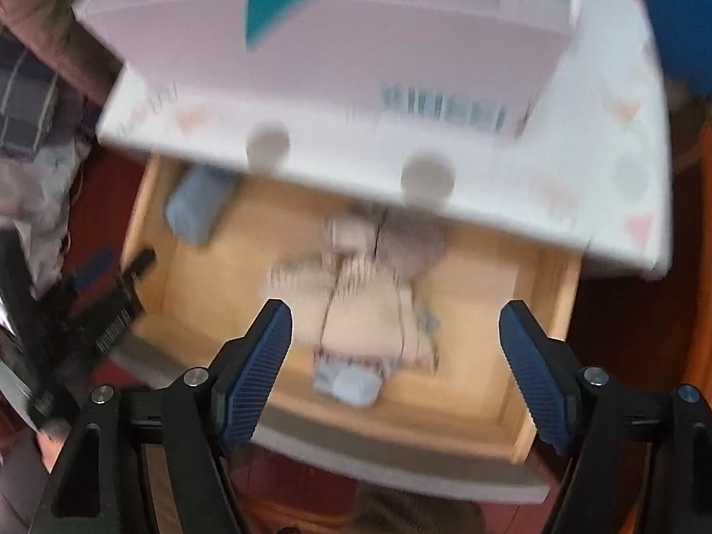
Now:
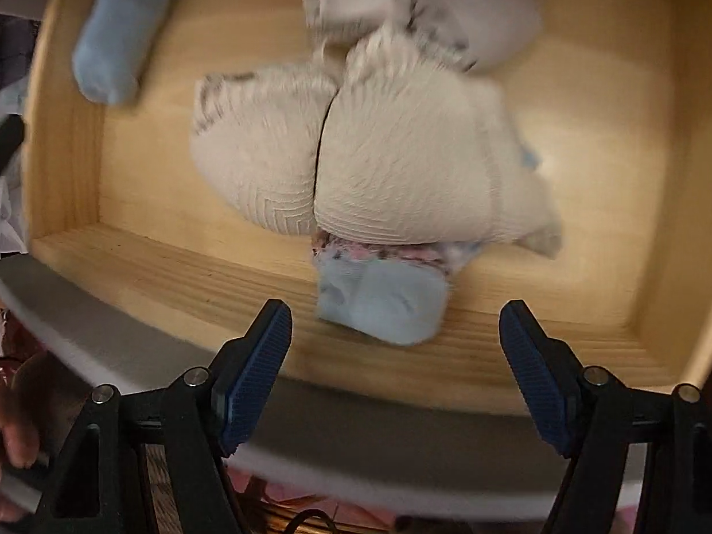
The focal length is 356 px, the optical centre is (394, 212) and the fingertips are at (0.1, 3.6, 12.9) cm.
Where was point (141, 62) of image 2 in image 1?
[212, 223]
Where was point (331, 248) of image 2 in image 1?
[326, 355]
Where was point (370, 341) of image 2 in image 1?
[339, 403]
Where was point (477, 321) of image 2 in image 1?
[397, 405]
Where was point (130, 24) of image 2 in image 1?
[211, 202]
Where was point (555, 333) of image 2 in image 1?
[437, 416]
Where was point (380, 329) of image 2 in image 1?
[344, 398]
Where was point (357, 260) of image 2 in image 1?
[337, 364]
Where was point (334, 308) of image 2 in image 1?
[323, 385]
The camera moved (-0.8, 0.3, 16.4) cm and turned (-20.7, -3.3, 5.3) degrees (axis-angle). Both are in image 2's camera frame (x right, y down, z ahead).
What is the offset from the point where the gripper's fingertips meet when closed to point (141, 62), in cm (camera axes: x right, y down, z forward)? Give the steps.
In image 1: (212, 223)
Lens distortion: too large to triangulate
Estimated depth ≈ 17.3 cm
Right of the camera ≈ -16.5 cm
Down from the camera ≈ -9.8 cm
Offset = (right, down, depth) − fingertips = (-16.5, -9.8, 17.3) − (0.1, 3.6, 12.9) = (-16.6, -13.4, 4.4) cm
Between the fingers? no
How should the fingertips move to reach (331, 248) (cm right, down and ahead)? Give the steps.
In image 1: (326, 355)
Lens distortion: too large to triangulate
Estimated depth ≈ 14.5 cm
Right of the camera = (x − centre x) × depth ÷ focal length = (331 − 394) × 14.5 ÷ 356 = -2.6 cm
Down from the camera = (y − centre y) × depth ÷ focal length = (248 − 212) × 14.5 ÷ 356 = 1.5 cm
Offset = (right, down, depth) − fingertips = (-2.6, 1.5, 14.5) − (0.1, 3.6, 12.9) = (-2.7, -2.1, 1.6) cm
Between the fingers? no
